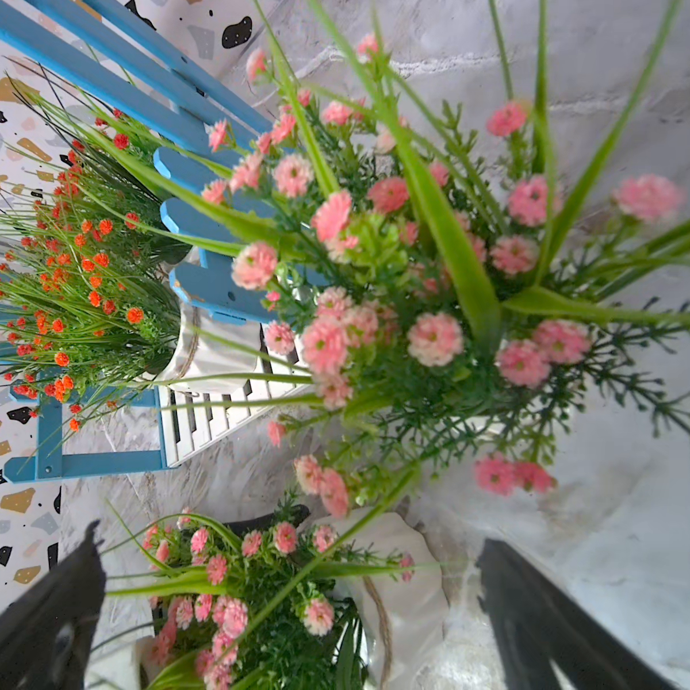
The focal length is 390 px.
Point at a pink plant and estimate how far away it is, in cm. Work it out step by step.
Pixel: (437, 332)
Edges: (409, 341), (462, 337)
Span in pixels = √((462 - 409)² + (341 - 337)²) = 53 px
Physical span ≈ 1.1 cm
Depth = focal length × physical span / span in pixels = 390 × 1.1 / 53 = 8.1 cm
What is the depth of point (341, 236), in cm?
7.9
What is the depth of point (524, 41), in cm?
25.3
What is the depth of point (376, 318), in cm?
9.3
